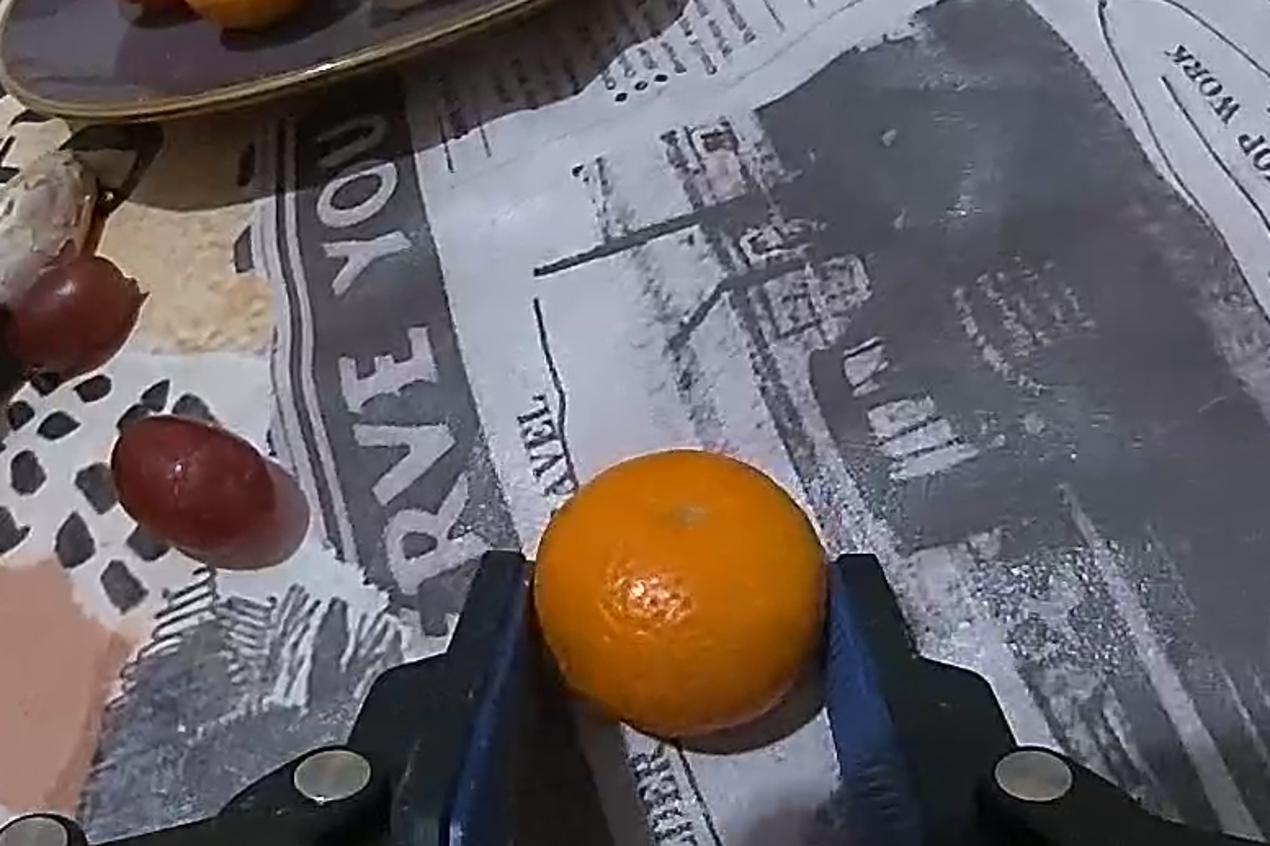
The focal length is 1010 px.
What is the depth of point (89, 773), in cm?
12.2
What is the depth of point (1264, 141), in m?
0.142
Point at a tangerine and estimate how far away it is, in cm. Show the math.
Position in the image: (677, 575)
Edge pixels: (647, 454), (716, 730)
Span in the image = √((716 − 647)² + (730 − 454)²) = 284 px
Actual span ≈ 3.2 cm
Distance = focal length × actual span / span in the image = 1010 × 3.2 / 284 = 11.4 cm
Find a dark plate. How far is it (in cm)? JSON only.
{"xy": [77, 53], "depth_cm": 19.9}
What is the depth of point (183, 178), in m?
0.194
